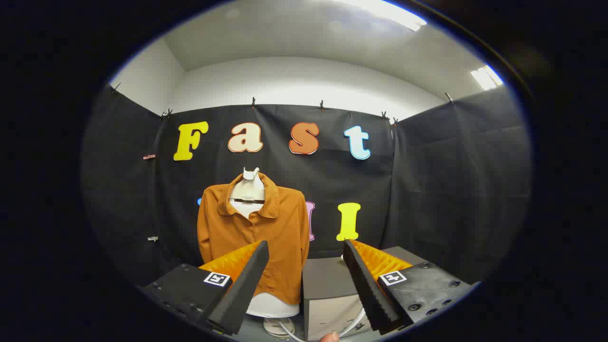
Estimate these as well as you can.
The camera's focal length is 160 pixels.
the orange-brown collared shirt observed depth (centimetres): 51.2
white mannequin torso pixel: x=249, y=189
